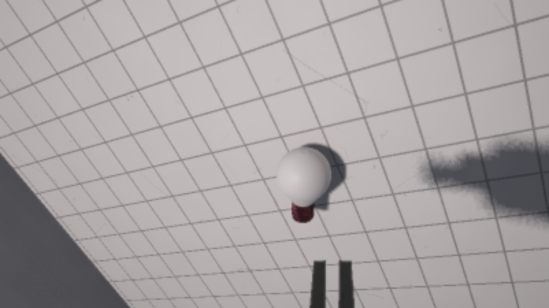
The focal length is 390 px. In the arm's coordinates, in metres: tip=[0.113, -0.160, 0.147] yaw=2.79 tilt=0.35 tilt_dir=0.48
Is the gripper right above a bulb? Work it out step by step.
Bulb: pixel (303, 180)
Spot straight below the gripper: (385, 109)
Offset right in the picture: about -0.046 m
Offset up in the picture: about -0.040 m
Picture right, in the arm's axes = (cos(yaw), sin(yaw)) = (cos(2.79), sin(2.79)) = (-0.939, 0.344)
Picture up, in the arm's axes = (-sin(yaw), cos(yaw)) = (-0.344, -0.939)
Move = offset right * picture right + offset up * picture up = -0.046 * (-0.939, 0.344) + (-0.040) * (-0.344, -0.939) = (0.057, 0.022) m
Target = tip + move = (0.113, -0.160) + (0.057, 0.022) = (0.170, -0.138) m
Distance to move = sqrt(0.057^2 + 0.022^2) = 0.061 m
Lined up (within 0.02 m)? 0.061 >= 0.02, so no
